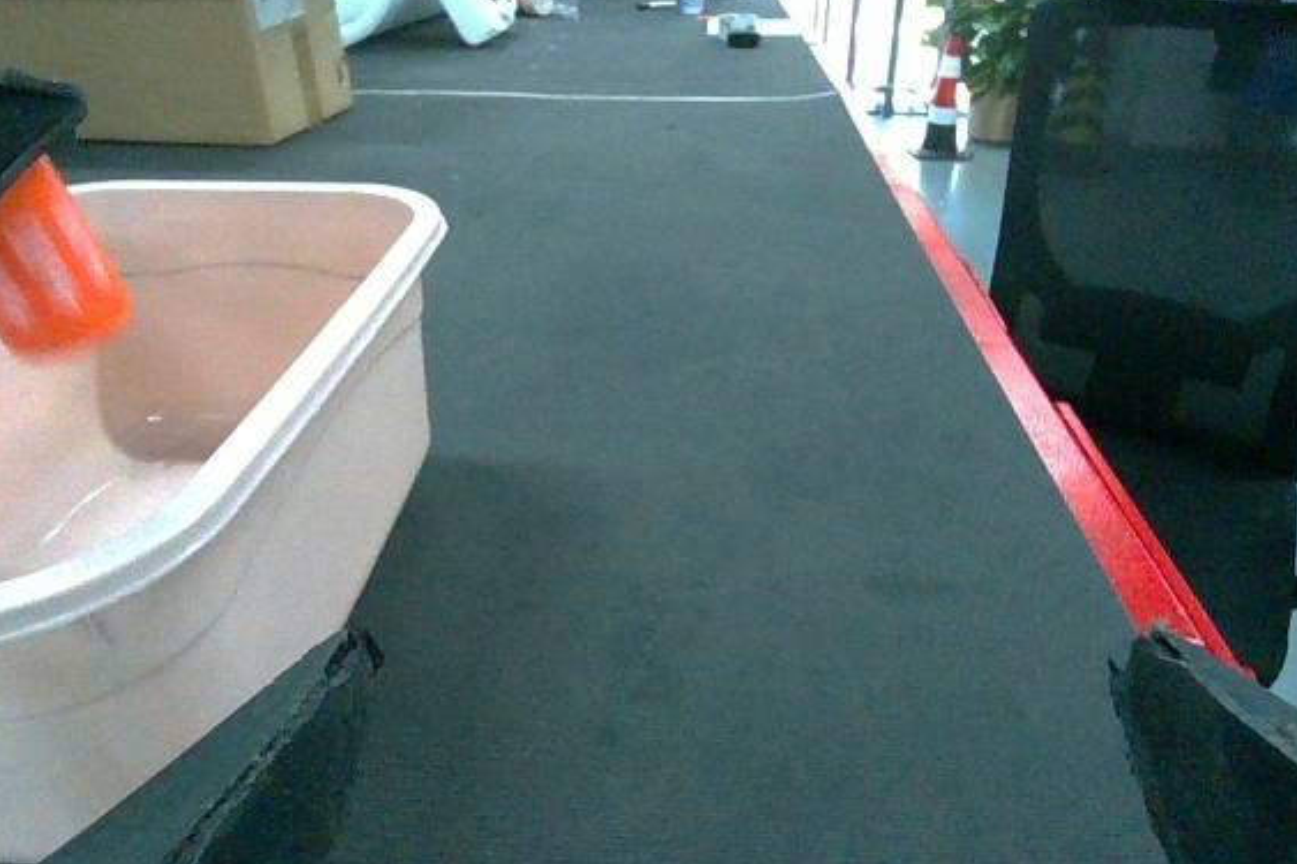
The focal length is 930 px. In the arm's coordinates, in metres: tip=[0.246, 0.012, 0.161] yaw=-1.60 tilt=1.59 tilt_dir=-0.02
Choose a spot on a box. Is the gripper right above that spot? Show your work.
Box: at (249, 475)
Where the gripper would land: below the image
Offset right in the image ≈ -0.126 m
Offset up in the image ≈ 0.146 m
Image right, in the arm's axes = (cos(yaw), sin(yaw)) = (cos(-1.60), sin(-1.60)) = (-0.029, -1.000)
Image up, in the arm's axes = (-sin(yaw), cos(yaw)) = (1.000, -0.029)
Move = offset right · image right + offset up · image up = -0.126 · (-0.029, -1.000) + 0.146 · (1.000, -0.029) = (0.150, 0.122) m
New position = tip + move = (0.246, 0.012) + (0.150, 0.122) = (0.396, 0.134) m
Length of the move = √(0.150² + 0.122²) = 0.193 m
Lined up (within 0.02 m)? 0.193 ≥ 0.02, so no
